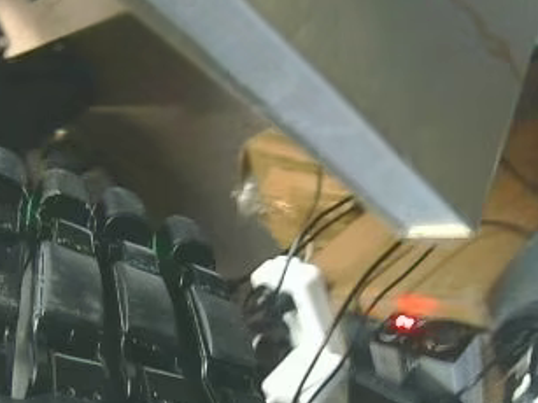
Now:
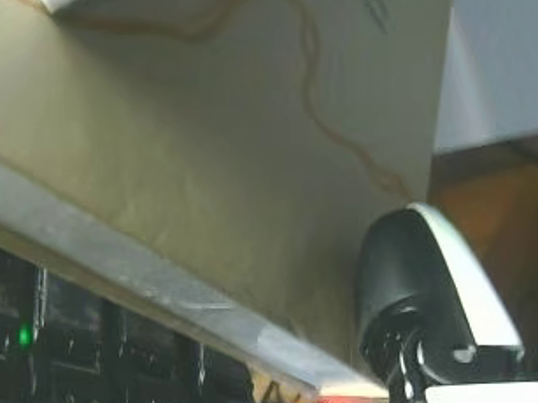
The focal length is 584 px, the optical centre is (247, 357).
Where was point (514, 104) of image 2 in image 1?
out of view
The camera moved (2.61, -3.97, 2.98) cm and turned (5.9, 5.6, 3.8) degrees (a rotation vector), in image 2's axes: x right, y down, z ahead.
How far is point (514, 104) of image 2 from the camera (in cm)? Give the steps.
Match in image 1: out of view, so can't triangulate
Depth by eye: about 29.1 cm
